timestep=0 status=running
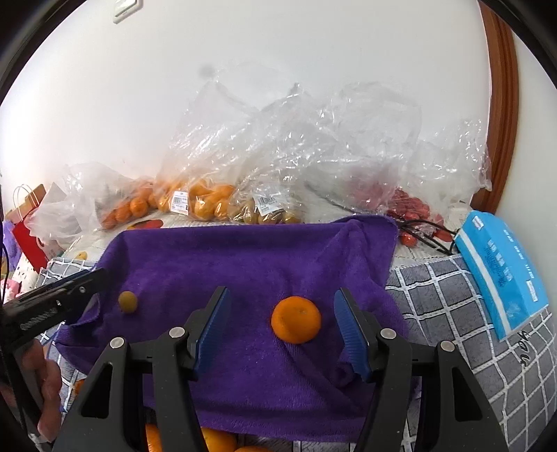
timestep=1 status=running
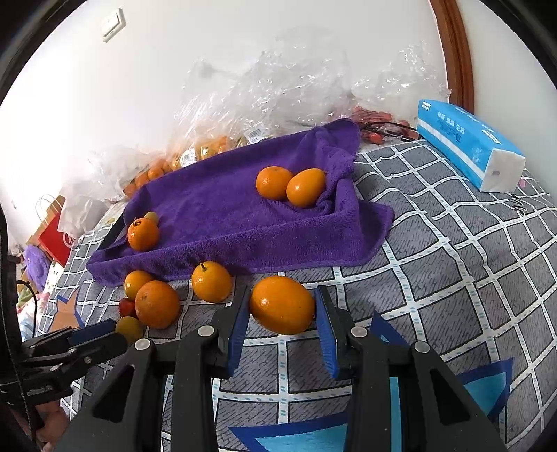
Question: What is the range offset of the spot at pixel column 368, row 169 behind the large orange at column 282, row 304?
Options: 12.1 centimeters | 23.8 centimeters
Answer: 12.1 centimeters

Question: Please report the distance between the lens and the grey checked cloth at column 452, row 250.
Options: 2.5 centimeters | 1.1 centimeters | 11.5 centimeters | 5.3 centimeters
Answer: 11.5 centimeters

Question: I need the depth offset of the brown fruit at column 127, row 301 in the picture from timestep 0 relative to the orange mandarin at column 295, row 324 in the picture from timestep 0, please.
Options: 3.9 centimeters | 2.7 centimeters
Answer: 2.7 centimeters

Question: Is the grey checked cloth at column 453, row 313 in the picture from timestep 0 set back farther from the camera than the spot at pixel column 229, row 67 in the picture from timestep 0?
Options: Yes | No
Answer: No

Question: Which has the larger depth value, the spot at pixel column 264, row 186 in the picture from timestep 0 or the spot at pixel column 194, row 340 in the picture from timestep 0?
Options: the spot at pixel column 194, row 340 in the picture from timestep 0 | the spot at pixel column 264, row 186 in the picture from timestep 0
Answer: the spot at pixel column 264, row 186 in the picture from timestep 0

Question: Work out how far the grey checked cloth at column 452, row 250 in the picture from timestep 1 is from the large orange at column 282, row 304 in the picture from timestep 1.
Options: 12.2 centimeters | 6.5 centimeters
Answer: 12.2 centimeters

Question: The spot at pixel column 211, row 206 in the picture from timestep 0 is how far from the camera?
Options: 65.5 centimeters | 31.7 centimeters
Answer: 31.7 centimeters

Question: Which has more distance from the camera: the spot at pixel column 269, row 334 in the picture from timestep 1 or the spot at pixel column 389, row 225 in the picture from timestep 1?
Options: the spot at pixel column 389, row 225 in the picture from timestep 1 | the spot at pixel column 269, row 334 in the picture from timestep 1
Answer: the spot at pixel column 389, row 225 in the picture from timestep 1

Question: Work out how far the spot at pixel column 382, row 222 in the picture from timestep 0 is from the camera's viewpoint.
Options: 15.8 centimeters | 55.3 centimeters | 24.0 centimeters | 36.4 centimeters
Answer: 24.0 centimeters

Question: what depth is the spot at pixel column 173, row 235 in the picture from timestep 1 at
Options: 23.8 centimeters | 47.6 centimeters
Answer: 23.8 centimeters

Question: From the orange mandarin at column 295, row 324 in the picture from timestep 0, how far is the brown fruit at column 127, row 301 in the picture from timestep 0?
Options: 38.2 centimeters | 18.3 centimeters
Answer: 18.3 centimeters

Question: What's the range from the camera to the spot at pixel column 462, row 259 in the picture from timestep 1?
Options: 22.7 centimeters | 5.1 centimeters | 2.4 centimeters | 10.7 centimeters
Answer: 10.7 centimeters

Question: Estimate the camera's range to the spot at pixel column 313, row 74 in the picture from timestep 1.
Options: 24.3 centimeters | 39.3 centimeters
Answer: 24.3 centimeters

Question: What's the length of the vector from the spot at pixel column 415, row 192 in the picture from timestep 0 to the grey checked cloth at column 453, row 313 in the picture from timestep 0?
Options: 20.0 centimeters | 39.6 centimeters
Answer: 20.0 centimeters

